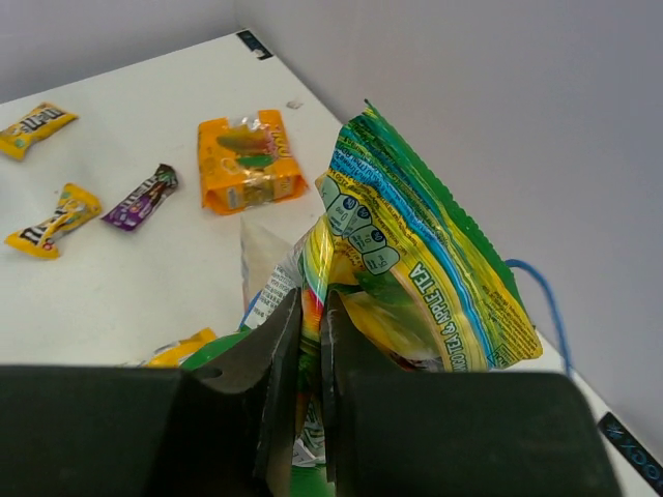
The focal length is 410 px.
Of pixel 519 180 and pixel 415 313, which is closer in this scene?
pixel 415 313

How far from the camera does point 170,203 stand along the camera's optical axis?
65.0 cm

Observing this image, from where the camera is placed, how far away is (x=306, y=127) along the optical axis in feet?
2.498

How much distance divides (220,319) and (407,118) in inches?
16.25

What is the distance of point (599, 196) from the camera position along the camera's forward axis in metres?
0.435

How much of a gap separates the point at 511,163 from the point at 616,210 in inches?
5.23

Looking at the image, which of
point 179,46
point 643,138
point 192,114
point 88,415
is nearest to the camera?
point 88,415

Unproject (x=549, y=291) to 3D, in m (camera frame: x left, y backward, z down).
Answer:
(-0.300, -0.555, 0.051)

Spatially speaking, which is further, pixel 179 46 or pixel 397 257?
pixel 179 46

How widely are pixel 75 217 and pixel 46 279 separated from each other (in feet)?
0.315

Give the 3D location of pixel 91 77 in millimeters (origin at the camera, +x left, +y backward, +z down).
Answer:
(470, -785, -347)

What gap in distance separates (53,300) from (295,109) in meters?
0.521

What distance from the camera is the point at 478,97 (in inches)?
19.94

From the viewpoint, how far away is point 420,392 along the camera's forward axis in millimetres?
33

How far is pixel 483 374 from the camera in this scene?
3.5cm

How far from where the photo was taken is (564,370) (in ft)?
1.879

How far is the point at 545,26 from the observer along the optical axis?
1.315 feet
